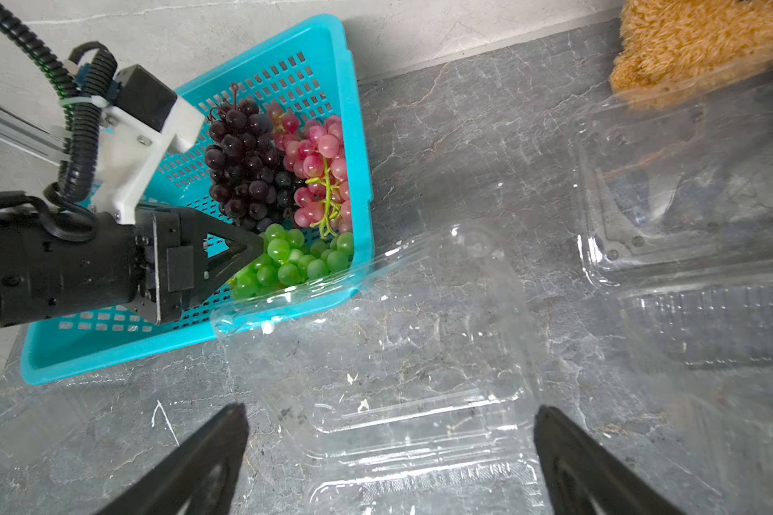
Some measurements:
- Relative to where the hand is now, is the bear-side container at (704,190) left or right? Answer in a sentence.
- I'm going with right.
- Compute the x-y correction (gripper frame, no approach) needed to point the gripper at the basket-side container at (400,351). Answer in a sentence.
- Move 0.1in to the right and 4.4in down.
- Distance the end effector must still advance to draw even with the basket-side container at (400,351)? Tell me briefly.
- Something like 5.6in.
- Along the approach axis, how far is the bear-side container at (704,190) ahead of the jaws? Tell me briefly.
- 6.7in in the pointing direction.
